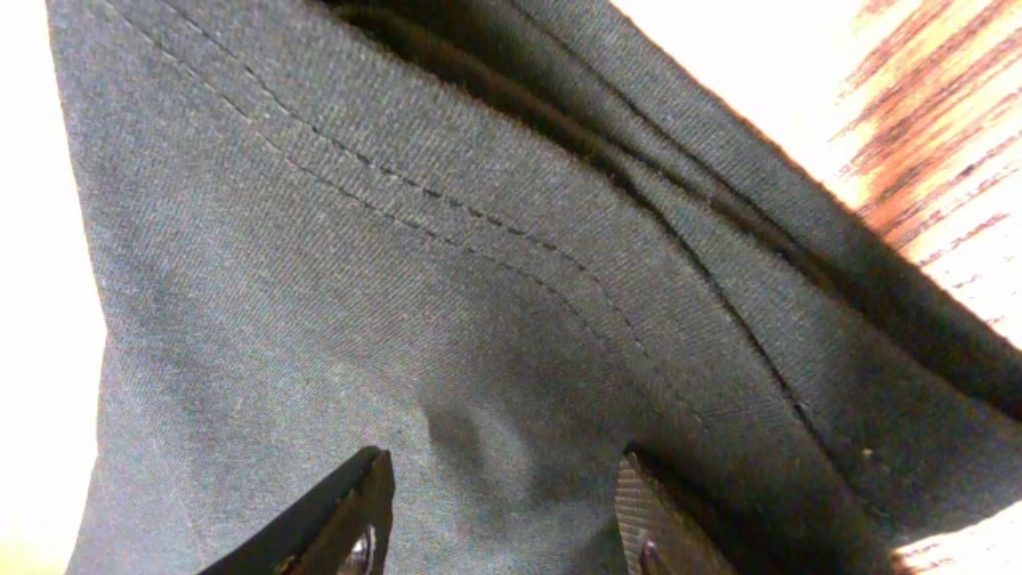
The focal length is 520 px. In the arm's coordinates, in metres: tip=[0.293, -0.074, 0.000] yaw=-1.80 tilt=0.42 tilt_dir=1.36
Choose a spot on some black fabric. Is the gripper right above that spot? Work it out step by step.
Black fabric: at (467, 256)
Where the gripper would land: (514, 461)
Error right in the image: about -0.008 m
Error up in the image: about 0.040 m
Image right, in the arm's axes = (cos(yaw), sin(yaw)) = (cos(-1.80), sin(-1.80)) = (-0.227, -0.974)
Image up, in the arm's axes = (-sin(yaw), cos(yaw)) = (0.974, -0.227)
Move = error right * image right + error up * image up = -0.008 * (-0.227, -0.974) + 0.040 * (0.974, -0.227) = (0.041, -0.001) m
Goal = tip + move = (0.293, -0.074) + (0.041, -0.001) = (0.334, -0.075) m
Length of the move = sqrt(0.041^2 + (-0.001)^2) = 0.041 m
Lined up (within 0.02 m)? 0.041 >= 0.02, so no
